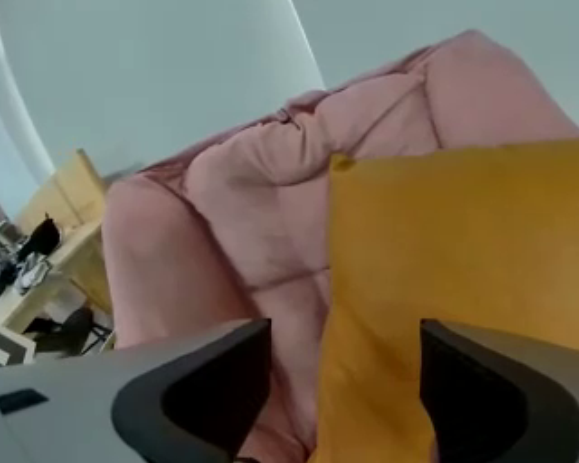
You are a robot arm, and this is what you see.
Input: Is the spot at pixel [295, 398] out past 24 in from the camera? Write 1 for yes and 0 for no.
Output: 0
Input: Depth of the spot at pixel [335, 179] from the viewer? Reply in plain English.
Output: The spot at pixel [335, 179] sits 28.7 cm from the camera.
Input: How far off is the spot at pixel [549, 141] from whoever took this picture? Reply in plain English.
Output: Relative to the camera, the spot at pixel [549, 141] sits at a depth of 15.9 cm.
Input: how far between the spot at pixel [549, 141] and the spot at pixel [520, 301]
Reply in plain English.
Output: Measured in 3D, the distance from the spot at pixel [549, 141] to the spot at pixel [520, 301] is 14.3 cm.
